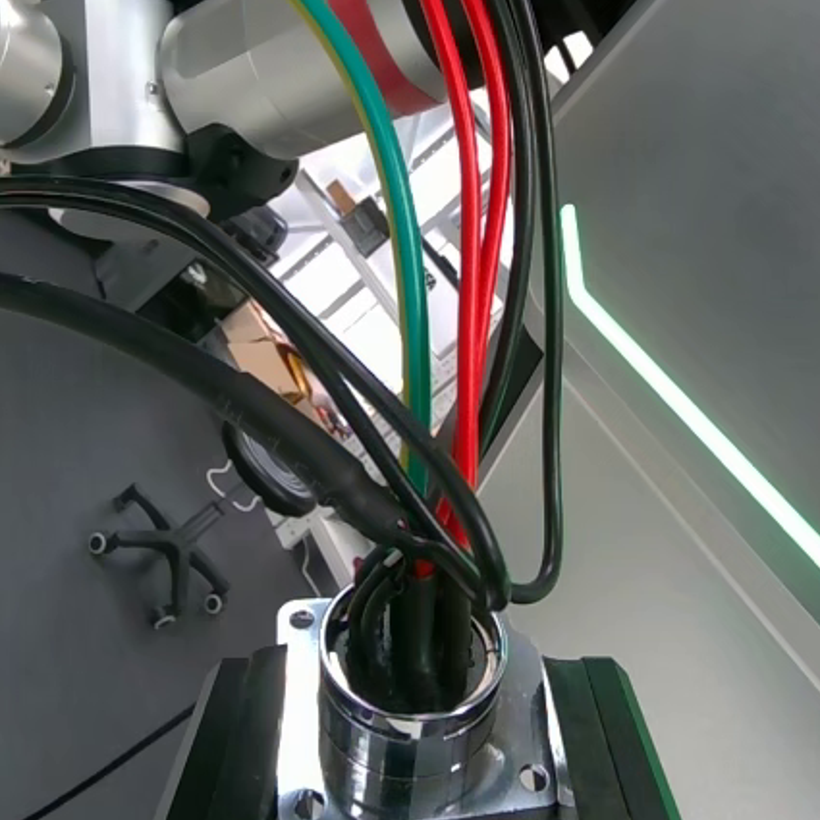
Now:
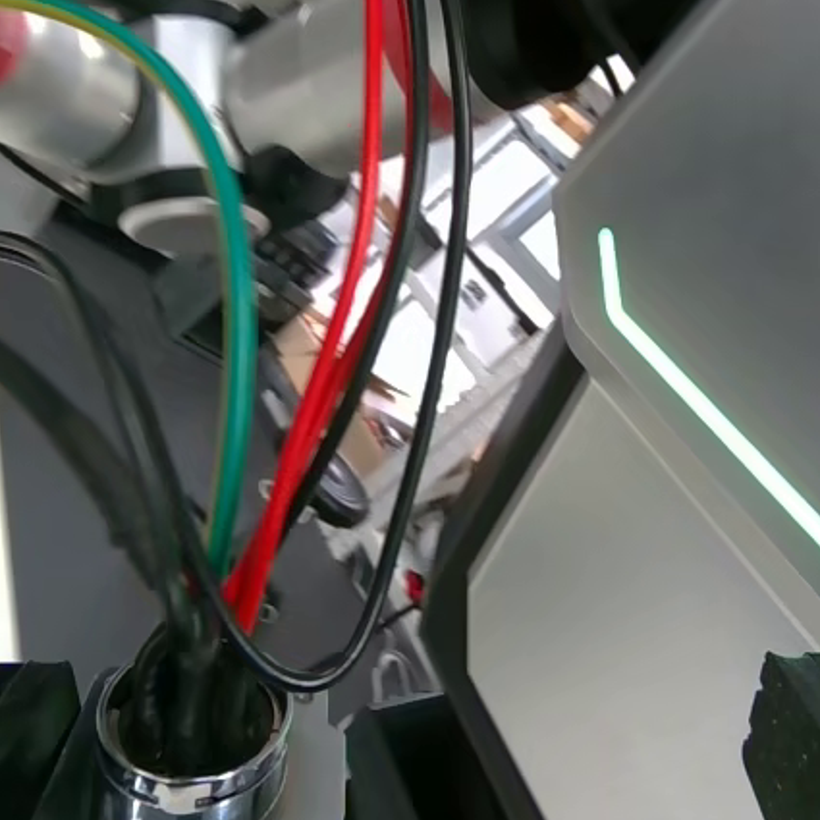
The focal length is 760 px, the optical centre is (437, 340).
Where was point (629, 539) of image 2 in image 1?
[590, 533]
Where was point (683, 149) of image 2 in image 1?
[650, 118]
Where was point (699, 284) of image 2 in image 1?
[666, 262]
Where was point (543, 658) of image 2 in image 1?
hidden
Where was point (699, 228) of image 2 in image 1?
[666, 202]
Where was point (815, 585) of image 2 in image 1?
[787, 583]
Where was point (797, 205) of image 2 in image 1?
[771, 177]
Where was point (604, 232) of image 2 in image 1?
[567, 208]
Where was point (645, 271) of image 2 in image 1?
[608, 248]
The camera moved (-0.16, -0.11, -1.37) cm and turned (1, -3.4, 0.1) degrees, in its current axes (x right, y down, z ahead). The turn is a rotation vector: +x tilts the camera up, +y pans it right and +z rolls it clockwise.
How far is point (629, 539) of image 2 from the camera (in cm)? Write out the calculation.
Match in image 1: (590, 533)
Lens distortion: small
Corrected for the turn = (590, 533) rotated by (-1, 3.4, -0.1) degrees = (639, 550)
Shift in y = 550 - 539 = 11 px
Pixels from centre = 550 - 340 = 210 px
Depth = (focal length * move down - pixels from centre * move ahead) / shift = (760 * (-0.11) - 210 * (-1.37)) / 11 = (-83.6 - (-287.7)) / 11 = 204.1 / 11 = 18.6 cm
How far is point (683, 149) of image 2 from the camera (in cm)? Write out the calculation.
Match in image 1: (650, 118)
Lens distortion: small
Corrected for the turn = (650, 118) rotated by (-1, 3.4, -0.1) degrees = (698, 128)
Shift in y = 128 - 149 = -21 px
Pixels from centre = 128 - 340 = -212 px
Depth = (focal length * move down - pixels from centre * move ahead) / shift = (760 * (-0.11) - (-212) * (-1.37)) / (-21) = (-83.6 - 290.44) / (-21) = -374.04 / (-21) = 17.8 cm
